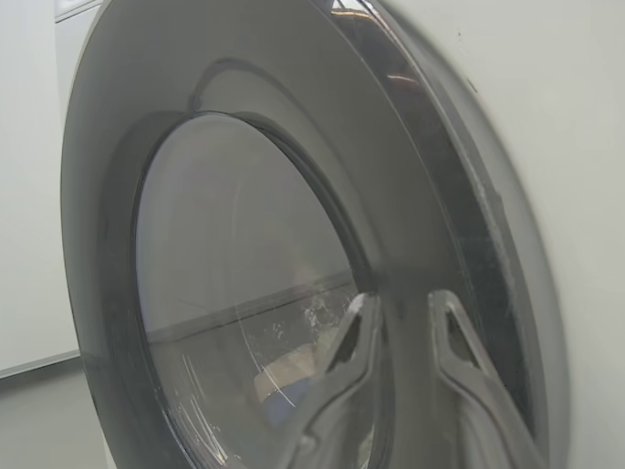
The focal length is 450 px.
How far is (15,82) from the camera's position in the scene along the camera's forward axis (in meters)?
1.146

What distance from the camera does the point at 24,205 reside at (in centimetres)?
119.9

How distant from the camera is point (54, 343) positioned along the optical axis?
1.313 meters

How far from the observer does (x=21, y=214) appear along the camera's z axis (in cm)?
120.0

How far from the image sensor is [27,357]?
126.6 centimetres

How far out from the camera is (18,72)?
114.5 centimetres

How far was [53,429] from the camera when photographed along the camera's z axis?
1144mm
